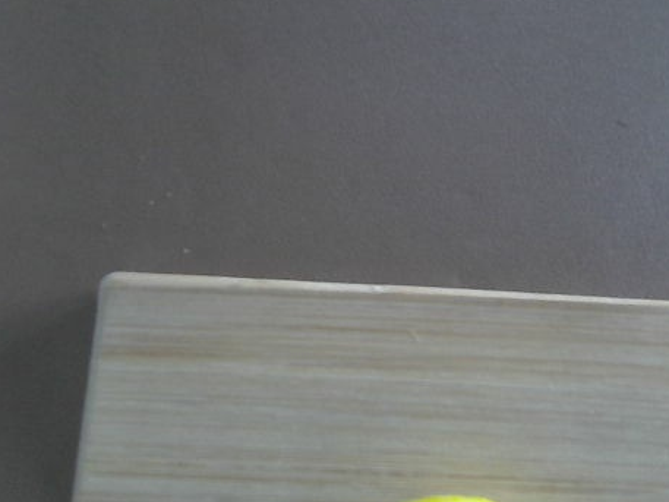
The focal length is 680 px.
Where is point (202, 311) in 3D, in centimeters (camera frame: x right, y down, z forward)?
(-3.0, 1.4, 15.5)

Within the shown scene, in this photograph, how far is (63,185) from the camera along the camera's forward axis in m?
0.185

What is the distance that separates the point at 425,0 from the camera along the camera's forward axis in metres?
0.190

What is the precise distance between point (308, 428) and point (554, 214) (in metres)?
0.086

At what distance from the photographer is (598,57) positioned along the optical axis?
185mm

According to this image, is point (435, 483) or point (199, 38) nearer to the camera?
point (435, 483)

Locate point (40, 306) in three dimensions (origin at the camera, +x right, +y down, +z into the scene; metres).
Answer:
(-0.075, 0.014, 0.179)

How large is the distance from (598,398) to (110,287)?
0.370 ft

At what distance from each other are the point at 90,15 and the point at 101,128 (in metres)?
0.033

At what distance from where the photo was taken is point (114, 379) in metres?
0.153

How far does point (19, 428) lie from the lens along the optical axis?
174mm

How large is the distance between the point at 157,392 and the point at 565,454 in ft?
0.300

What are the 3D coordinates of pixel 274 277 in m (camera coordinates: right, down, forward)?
(-0.016, 0.007, 0.178)

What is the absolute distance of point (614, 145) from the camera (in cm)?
18.1

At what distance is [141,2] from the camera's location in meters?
0.193

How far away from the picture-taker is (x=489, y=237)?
0.178m

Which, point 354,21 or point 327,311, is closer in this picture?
point 327,311

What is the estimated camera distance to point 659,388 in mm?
148

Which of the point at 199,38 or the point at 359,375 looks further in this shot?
the point at 199,38

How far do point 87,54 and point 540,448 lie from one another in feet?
0.512

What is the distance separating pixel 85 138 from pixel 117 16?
36 mm
